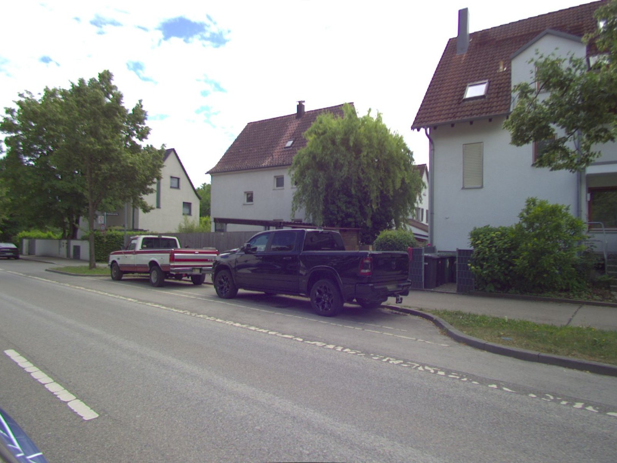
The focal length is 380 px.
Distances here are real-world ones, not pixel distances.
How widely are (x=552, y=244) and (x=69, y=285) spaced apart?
15470 millimetres

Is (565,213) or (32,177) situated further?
(32,177)

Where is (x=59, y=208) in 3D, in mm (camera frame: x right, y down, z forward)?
(-23430, -2137, 36235)

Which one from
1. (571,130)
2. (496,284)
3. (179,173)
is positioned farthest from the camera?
(179,173)

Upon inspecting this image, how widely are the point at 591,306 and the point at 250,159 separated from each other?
71.0ft

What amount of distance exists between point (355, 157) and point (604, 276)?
10.5 metres

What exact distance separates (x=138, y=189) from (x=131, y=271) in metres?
10.2

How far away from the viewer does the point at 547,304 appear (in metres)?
9.10

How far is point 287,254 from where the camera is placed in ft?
29.9

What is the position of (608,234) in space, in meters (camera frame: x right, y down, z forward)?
(9.69, 0.09, 12.43)

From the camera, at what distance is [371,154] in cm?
1754

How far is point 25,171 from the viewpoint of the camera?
3049 cm

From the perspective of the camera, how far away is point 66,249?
33603 millimetres

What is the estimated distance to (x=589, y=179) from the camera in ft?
41.6

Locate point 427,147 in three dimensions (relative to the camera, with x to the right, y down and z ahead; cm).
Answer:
(466, -318, 1500)

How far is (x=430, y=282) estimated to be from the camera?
1184cm

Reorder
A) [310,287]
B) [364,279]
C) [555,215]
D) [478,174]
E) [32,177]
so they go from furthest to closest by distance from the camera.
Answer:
[32,177] → [478,174] → [555,215] → [310,287] → [364,279]

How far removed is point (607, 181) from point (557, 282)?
497 cm

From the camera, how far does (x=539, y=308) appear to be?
8.71m

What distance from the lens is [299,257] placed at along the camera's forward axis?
29.6ft

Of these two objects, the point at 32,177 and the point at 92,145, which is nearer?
the point at 92,145

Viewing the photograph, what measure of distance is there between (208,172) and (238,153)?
2.64 metres

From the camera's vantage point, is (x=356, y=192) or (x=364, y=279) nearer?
(x=364, y=279)
